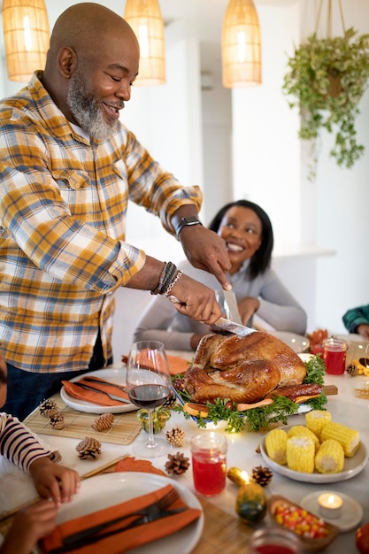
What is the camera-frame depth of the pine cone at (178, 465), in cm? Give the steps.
Edge pixels: (165, 464), (189, 464)
Real size across the line of sight ~ 5.1 cm
Size in the image = 189 - 165 = 24 px
Focal length ~ 530 px
Distance from the camera = focal length * real size / size in the image = 530 * 5.1 / 24 = 112.6 cm
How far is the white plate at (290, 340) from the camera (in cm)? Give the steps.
Edge pixels: (270, 334), (309, 346)
Real size across the line of sight ~ 14.2 cm
Size in the image = sqrt((309 - 270)**2 + (346 - 334)**2) = 41 px
Distance from the camera = focal length * real size / size in the image = 530 * 14.2 / 41 = 183.6 cm
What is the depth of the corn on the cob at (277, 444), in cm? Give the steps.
Edge pixels: (280, 428), (278, 464)
Real size across the line of sight ~ 7.4 cm
Size in the image = sqrt((280 - 278)**2 + (464 - 428)**2) = 36 px
Distance from the camera = focal length * real size / size in the image = 530 * 7.4 / 36 = 108.9 cm
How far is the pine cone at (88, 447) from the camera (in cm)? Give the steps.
Edge pixels: (75, 448), (101, 448)
Real size across the line of sight ~ 5.6 cm
Size in the image = 101 - 75 = 26 px
Distance from the camera = focal length * real size / size in the image = 530 * 5.6 / 26 = 114.2 cm
